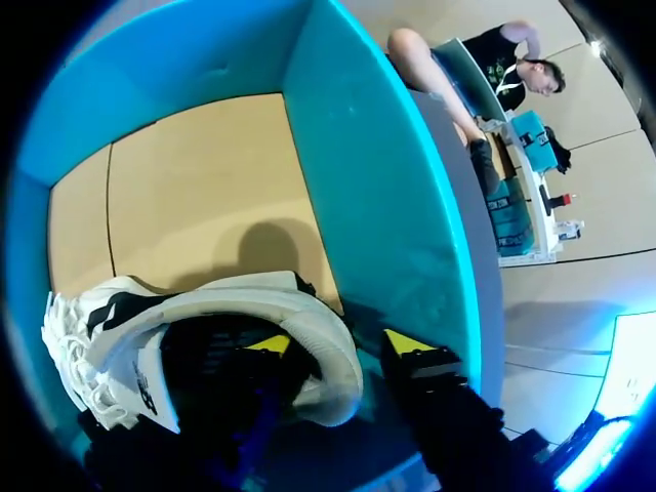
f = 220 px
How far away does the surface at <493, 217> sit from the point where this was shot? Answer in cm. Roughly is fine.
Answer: around 101 cm
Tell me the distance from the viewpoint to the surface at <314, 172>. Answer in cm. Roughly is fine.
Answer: around 17 cm
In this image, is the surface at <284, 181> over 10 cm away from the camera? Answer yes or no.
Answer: yes
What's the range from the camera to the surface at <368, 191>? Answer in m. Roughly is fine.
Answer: around 0.11 m
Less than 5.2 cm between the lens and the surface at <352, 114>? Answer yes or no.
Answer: no
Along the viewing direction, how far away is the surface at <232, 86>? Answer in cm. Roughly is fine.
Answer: around 15 cm
